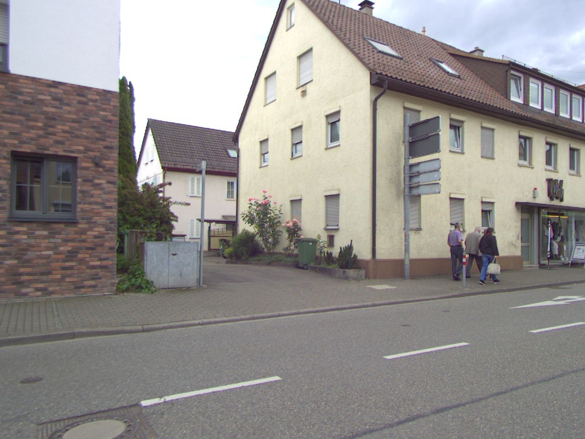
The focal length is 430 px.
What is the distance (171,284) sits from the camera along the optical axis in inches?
386

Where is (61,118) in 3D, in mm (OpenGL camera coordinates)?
(-4645, 1949, -8569)

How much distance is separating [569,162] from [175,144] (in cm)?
2409

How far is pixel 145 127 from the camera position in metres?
32.9

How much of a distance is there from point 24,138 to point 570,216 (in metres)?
21.5

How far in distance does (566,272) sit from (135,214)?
15.5 metres

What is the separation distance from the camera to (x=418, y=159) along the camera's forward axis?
13.1 metres

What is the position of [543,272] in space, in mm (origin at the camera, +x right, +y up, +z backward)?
(9003, -1811, -15428)

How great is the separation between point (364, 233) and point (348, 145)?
2.85 metres

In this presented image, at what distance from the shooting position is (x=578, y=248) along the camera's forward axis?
63.1ft

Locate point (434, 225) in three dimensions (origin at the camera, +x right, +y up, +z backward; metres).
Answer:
(4.88, -0.21, -14.78)

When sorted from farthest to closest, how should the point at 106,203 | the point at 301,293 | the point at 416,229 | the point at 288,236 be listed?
the point at 288,236, the point at 416,229, the point at 301,293, the point at 106,203

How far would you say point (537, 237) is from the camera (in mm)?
18256

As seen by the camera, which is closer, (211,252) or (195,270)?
(195,270)

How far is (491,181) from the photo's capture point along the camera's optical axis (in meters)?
16.7

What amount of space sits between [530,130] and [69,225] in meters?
17.8

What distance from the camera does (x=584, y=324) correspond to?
6.88 meters

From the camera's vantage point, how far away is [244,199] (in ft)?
66.5

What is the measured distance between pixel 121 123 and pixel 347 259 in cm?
1109

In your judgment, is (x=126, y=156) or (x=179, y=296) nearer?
(x=179, y=296)

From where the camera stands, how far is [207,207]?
1212 inches

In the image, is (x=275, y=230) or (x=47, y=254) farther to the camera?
(x=275, y=230)

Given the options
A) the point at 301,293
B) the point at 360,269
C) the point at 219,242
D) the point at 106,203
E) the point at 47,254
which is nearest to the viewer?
the point at 47,254
